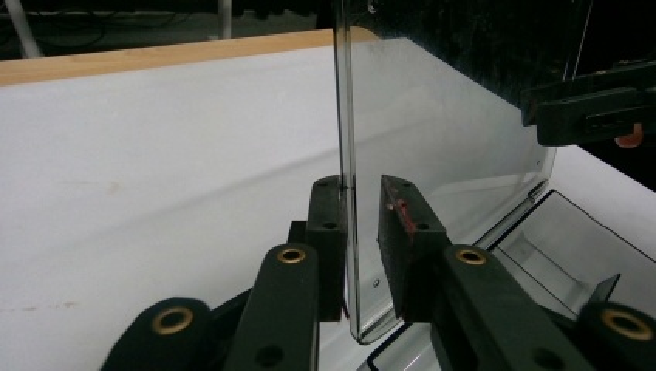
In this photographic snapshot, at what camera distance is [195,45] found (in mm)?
349

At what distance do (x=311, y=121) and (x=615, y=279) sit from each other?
25.4 centimetres

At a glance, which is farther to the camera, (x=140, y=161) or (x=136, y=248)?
(x=140, y=161)

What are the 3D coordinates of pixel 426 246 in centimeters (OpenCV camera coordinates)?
(2.1, 1.3, 7.3)

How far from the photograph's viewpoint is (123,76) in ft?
0.88

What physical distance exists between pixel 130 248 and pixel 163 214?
0.084 ft

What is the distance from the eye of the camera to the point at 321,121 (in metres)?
0.29

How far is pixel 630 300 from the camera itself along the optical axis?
230 mm

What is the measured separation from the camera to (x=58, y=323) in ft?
0.47

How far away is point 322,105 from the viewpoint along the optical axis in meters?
0.31

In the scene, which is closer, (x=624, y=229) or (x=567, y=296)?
(x=567, y=296)

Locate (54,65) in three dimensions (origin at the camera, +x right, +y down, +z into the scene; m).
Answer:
(-0.225, -0.099, 0.275)

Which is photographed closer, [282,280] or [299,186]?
[282,280]

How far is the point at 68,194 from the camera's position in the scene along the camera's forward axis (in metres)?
0.19

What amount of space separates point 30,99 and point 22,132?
34mm

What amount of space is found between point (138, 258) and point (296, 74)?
0.758 feet

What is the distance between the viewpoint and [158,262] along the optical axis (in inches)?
6.77

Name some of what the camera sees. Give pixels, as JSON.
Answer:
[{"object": "lid", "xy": [441, 130]}]
